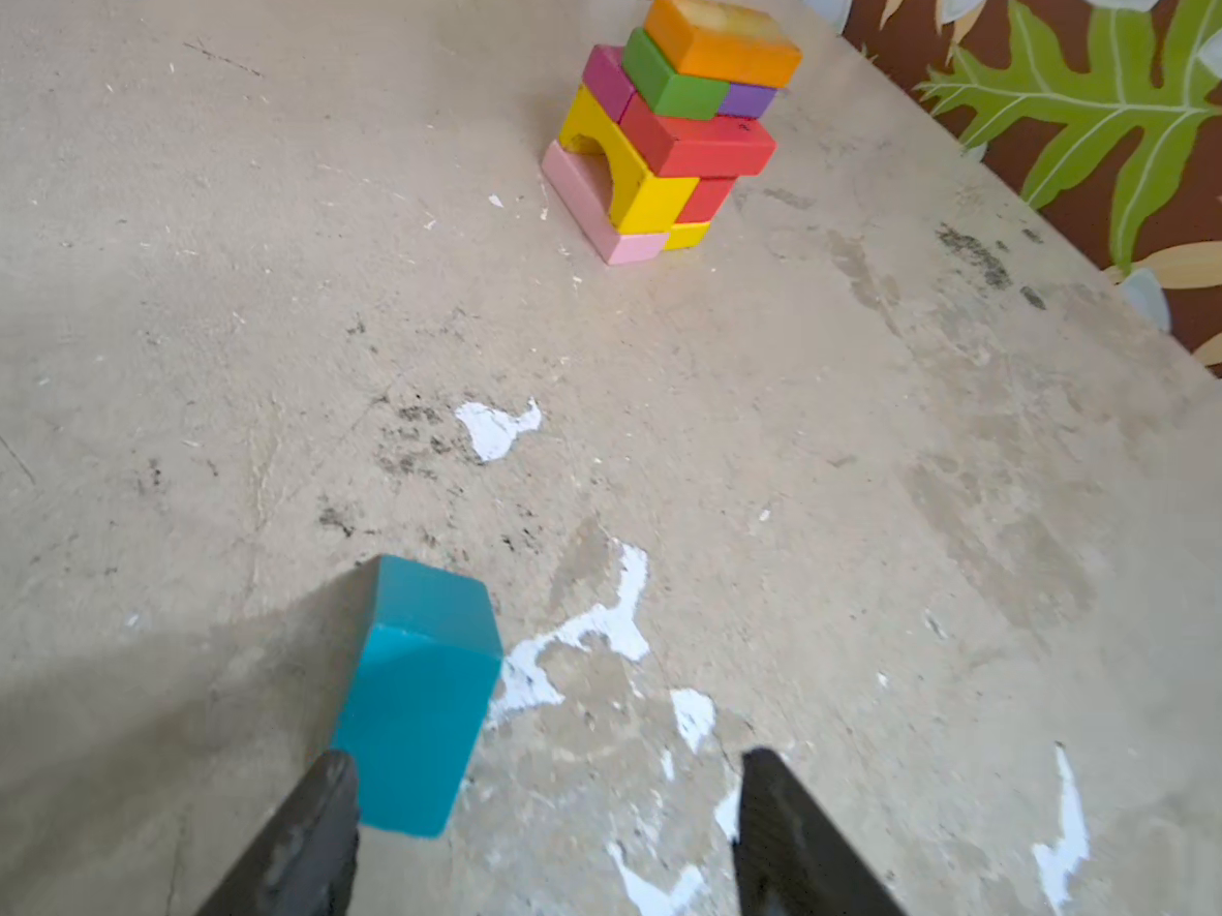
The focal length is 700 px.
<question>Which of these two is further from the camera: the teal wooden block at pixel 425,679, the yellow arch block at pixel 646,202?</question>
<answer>The yellow arch block.</answer>
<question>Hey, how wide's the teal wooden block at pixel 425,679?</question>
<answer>2.9 cm.</answer>
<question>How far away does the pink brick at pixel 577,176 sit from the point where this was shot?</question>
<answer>30.1 cm.</answer>
